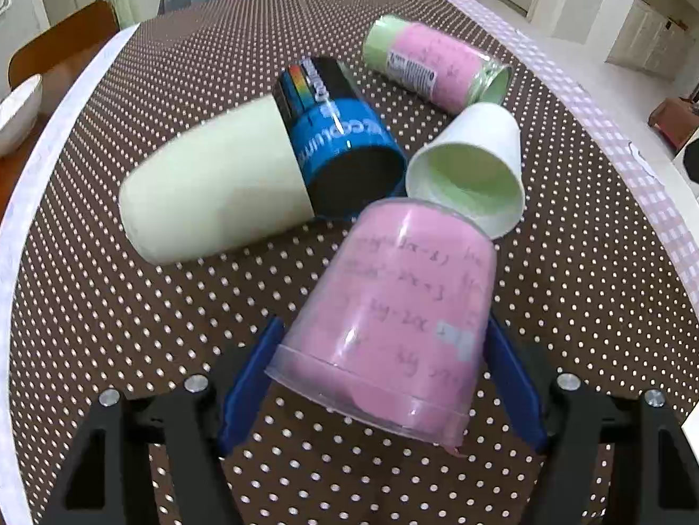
If a depth map placed the pink cup at (x=384, y=345) at the distance where the blue can at (x=352, y=163) really is, would the mapped distance for the pink cup at (x=384, y=345) be too high or too low?
Answer:
too high
To keep a tool well away from the pink cup at (x=384, y=345), on which side of the white cup at (x=225, y=185) should it wait, right or left in the image?
Answer:
left
Moving the white cup at (x=225, y=185) away from the photo's centre by pushing: which side is the pusher on, left or right?
Answer:
right
